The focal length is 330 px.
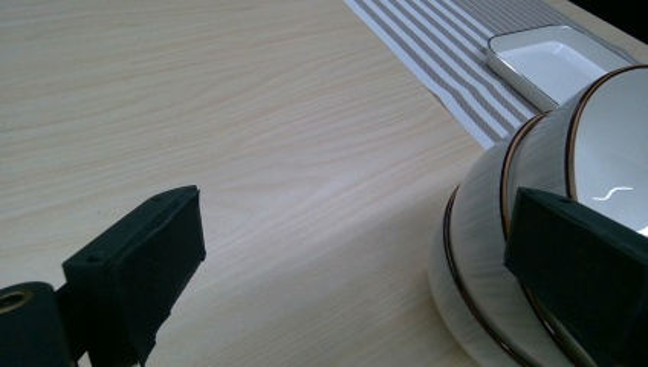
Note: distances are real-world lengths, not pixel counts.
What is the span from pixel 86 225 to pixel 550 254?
23.5 cm

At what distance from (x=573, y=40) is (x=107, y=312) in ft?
1.699

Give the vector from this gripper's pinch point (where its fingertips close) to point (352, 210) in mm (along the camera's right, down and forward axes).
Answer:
(10, 11, 117)

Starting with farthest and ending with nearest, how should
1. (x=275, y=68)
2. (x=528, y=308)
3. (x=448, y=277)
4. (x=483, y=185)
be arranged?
(x=275, y=68) > (x=448, y=277) > (x=483, y=185) > (x=528, y=308)

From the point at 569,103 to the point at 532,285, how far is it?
57 mm

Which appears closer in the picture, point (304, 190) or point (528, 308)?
point (528, 308)

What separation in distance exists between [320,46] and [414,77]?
10.2 cm

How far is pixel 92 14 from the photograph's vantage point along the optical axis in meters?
0.331

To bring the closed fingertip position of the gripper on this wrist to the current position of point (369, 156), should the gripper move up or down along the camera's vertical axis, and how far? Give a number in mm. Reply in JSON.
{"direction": "up", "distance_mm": 29}

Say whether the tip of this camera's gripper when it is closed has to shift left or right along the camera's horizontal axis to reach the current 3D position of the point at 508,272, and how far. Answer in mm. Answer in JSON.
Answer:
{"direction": "right", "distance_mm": 46}

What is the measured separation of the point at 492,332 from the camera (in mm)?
126

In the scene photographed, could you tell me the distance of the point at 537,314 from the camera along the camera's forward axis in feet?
0.298

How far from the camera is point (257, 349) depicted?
6.84 inches

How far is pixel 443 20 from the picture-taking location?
41.0 cm

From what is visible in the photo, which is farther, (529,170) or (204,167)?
(204,167)

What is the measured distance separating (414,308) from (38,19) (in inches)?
16.47

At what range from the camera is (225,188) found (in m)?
0.229

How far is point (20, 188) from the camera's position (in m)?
0.210

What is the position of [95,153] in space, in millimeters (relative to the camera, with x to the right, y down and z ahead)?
(-162, -21, 233)

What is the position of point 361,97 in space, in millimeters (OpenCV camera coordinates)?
(34, -79, 303)

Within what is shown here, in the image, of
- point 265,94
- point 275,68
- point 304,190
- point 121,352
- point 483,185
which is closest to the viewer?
point 121,352

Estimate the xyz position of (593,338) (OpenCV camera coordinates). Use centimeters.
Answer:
(5.6, 3.2, 6.8)

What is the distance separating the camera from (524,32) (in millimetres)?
379

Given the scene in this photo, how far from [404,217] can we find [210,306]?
0.136 m

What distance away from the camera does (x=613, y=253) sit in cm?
6.2

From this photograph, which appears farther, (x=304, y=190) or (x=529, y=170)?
(x=304, y=190)

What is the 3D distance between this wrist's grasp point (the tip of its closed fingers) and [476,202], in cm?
4.6
